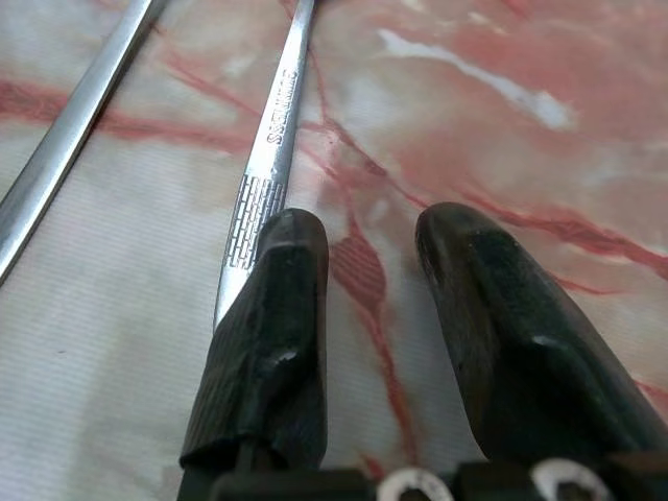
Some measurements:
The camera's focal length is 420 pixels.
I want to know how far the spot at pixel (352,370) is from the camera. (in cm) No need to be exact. 10 centimeters.
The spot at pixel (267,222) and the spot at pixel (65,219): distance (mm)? 52 millimeters.
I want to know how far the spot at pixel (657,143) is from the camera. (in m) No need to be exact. 0.15 meters.
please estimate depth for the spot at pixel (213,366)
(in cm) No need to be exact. 7 centimeters.
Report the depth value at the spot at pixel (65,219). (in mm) 106 millimeters.
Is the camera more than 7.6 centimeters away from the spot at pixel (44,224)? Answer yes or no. Yes.
